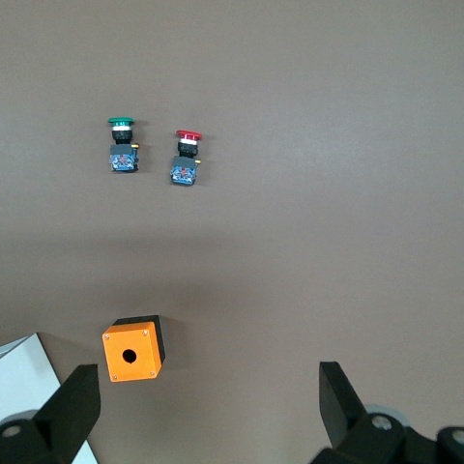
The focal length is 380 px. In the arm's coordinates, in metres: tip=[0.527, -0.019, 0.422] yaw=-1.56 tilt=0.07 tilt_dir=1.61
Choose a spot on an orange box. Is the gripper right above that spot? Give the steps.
Orange box: pixel (131, 342)
Spot straight below the gripper: (244, 239)
Offset right in the picture ≈ -0.168 m
Offset up in the picture ≈ -0.147 m
Picture right, in the arm's axes = (cos(yaw), sin(yaw)) = (cos(-1.56), sin(-1.56)) = (0.011, -1.000)
Picture up, in the arm's axes = (-sin(yaw), cos(yaw)) = (1.000, 0.011)
Move = offset right × picture right + offset up × picture up = -0.168 × (0.011, -1.000) + (-0.147) × (1.000, 0.011) = (-0.149, 0.166) m
Goal = tip + move = (0.527, -0.019) + (-0.149, 0.166) = (0.378, 0.147) m
Distance to move = √((-0.149)² + 0.166²) = 0.223 m
Lined up (within 0.02 m)? 0.223 ≥ 0.02, so no
